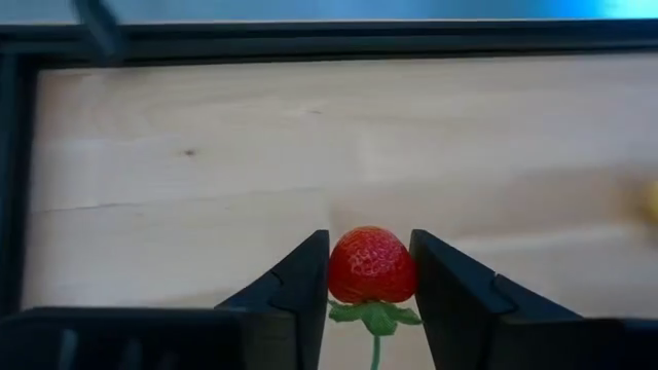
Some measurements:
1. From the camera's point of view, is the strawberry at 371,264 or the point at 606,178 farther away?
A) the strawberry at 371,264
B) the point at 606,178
B
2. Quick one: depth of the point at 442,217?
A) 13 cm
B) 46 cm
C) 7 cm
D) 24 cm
D
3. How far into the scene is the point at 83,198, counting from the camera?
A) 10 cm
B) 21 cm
B
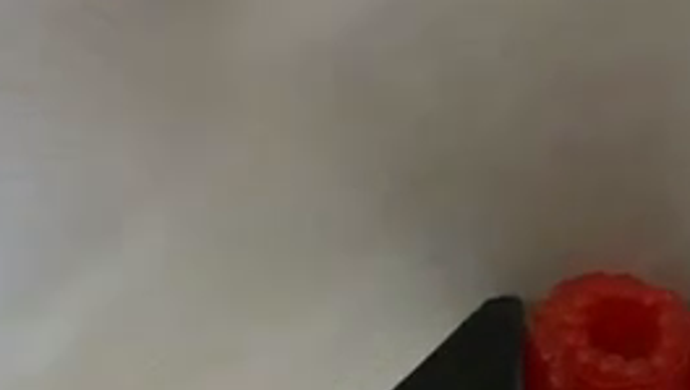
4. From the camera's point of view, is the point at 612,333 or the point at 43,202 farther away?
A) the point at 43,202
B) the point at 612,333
A
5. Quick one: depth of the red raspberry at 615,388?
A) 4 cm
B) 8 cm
B
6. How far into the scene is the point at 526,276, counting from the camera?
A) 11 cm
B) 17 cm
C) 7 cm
A
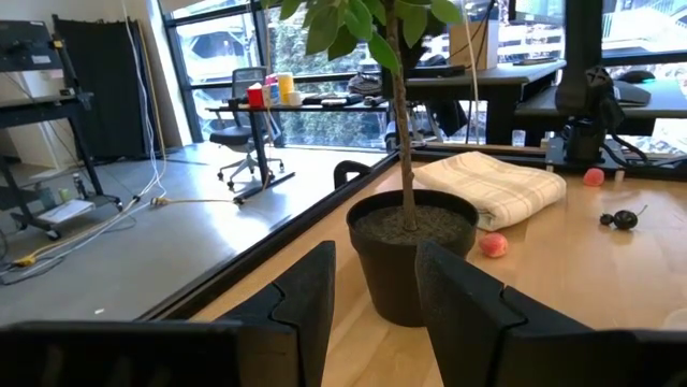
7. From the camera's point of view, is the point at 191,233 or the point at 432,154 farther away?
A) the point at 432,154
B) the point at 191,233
B
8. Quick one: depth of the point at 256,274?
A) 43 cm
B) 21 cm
A
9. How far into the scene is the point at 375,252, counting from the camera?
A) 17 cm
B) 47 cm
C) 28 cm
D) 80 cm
C
